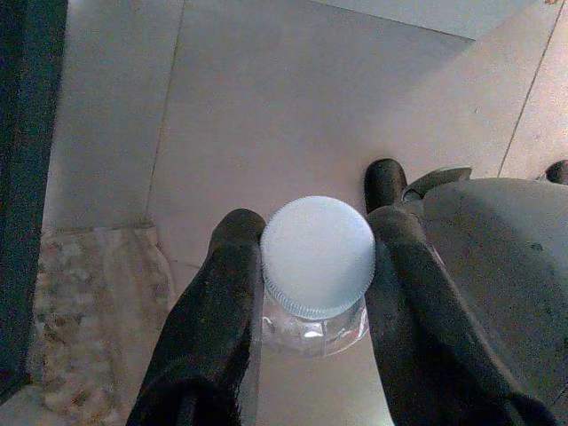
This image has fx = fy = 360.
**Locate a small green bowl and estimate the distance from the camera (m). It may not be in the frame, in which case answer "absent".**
absent

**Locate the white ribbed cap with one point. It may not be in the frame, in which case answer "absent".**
<317, 257>

